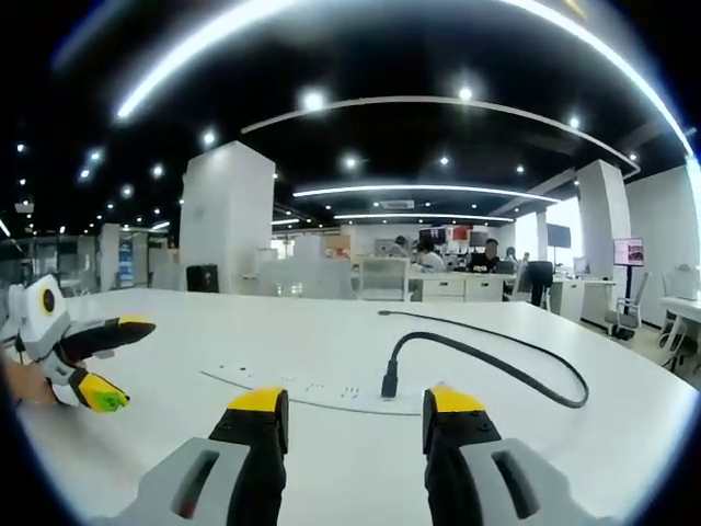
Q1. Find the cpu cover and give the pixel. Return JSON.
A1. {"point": null}

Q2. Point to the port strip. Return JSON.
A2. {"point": [318, 391]}

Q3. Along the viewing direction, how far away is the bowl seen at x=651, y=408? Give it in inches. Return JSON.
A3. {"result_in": null}

